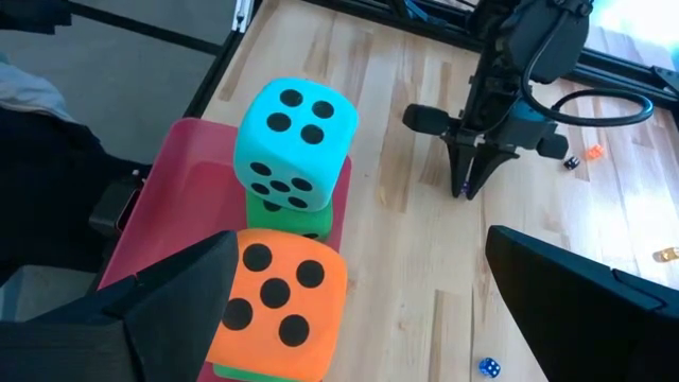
The green die @ column 310, row 224 lies to the gripper's left.
In the plane normal to the approach direction, the tool must move to align with the orange die @ column 274, row 341 by 45 millimetres left and 86 millimetres down.
Relative to my fingers, the teal die @ column 300, row 121 is on my left.
The depth of the green die @ column 310, row 224 is 309 millimetres.
To line the gripper up with the teal die @ column 300, row 121 in its own frame, it must move 14 millimetres up.
Counting only the direction the gripper points, the teal die @ column 300, row 121 is ahead of the jaw tips by 158 millimetres.
Depth-wise, along the approach, the orange die @ column 274, row 341 lies in front of the fingers by 49 millimetres.
